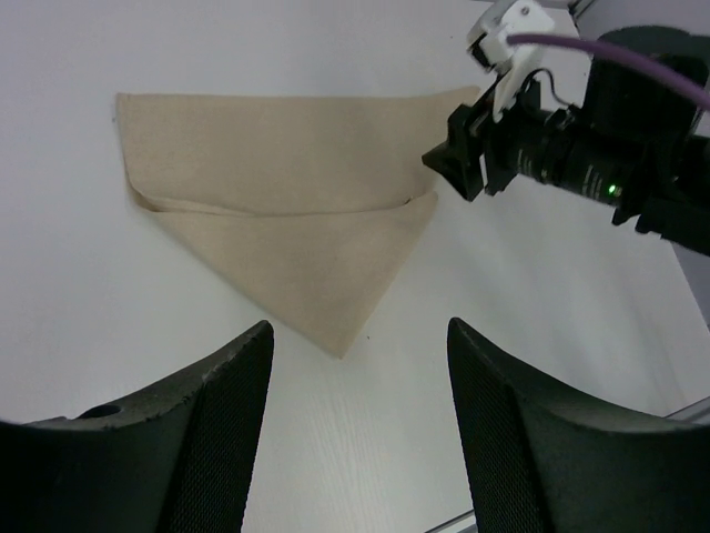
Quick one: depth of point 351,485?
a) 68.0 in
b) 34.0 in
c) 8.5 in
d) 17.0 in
d)
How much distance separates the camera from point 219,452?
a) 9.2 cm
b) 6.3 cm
a)
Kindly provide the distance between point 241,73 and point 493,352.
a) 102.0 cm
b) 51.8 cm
b)
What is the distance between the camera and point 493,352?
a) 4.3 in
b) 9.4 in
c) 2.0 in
a)
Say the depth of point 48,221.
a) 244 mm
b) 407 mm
b)
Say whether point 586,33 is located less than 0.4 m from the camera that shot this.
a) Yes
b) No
b)
